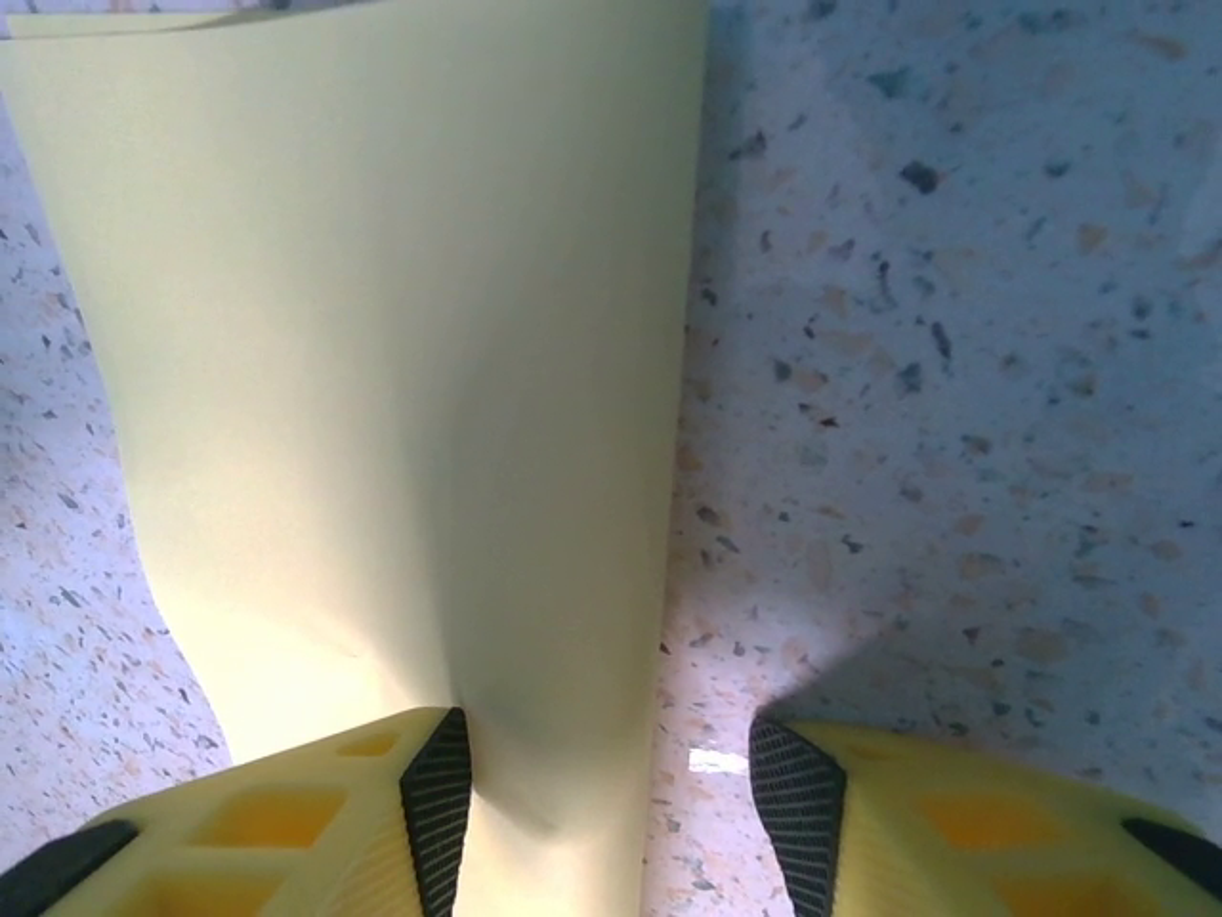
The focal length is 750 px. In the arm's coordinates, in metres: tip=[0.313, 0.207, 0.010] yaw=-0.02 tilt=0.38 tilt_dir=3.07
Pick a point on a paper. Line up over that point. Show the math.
Paper: at (382, 344)
Spot straight below the gripper: (629, 734)
Offset right in the image ≈ -0.029 m
Offset up in the image ≈ 0.047 m
Image right, in the arm's axes = (cos(yaw), sin(yaw)) = (cos(-0.02), sin(-0.02)) = (1.000, -0.020)
Image up, in the arm's axes = (-sin(yaw), cos(yaw)) = (0.020, 1.000)
Move = offset right × image right + offset up × image up = -0.029 × (1.000, -0.020) + 0.047 × (0.020, 1.000) = (-0.028, 0.048) m
Goal = tip + move = (0.313, 0.207) + (-0.028, 0.048) = (0.285, 0.255) m
Length of the move = √((-0.028)² + 0.048²) = 0.056 m
Lined up before moving (within 0.02 m)? 0.056 ≥ 0.02, so no
